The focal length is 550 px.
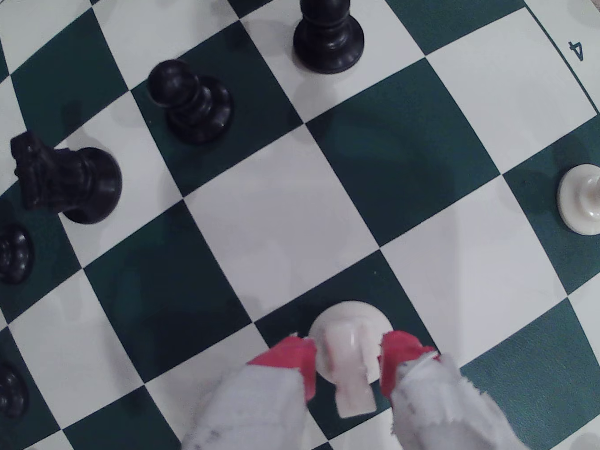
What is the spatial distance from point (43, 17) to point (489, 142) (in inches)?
5.84

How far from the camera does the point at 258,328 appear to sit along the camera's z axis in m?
0.139

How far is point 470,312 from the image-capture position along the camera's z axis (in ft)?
0.436

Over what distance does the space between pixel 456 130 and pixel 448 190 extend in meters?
0.016

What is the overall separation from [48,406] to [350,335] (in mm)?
101

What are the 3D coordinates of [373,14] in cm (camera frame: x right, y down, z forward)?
(1.9, -5.8, 14.0)

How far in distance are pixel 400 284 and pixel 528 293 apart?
34 mm

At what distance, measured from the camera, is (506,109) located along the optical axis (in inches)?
5.30

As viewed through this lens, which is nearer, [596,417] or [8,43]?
[596,417]

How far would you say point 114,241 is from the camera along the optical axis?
145 mm

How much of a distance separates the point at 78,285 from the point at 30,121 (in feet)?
0.183

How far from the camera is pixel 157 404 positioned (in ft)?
0.462

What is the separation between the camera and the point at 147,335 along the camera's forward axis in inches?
5.60

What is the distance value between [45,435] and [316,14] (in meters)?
0.146

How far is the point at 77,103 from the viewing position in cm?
14.9

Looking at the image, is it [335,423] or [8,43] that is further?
[8,43]

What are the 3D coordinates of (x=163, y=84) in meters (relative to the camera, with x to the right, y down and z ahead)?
(-0.031, -0.031, 0.115)

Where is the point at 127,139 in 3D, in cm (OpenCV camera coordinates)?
(-4.9, -2.4, 14.6)

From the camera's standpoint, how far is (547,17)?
0.442 feet

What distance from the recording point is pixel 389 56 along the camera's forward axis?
0.139 metres
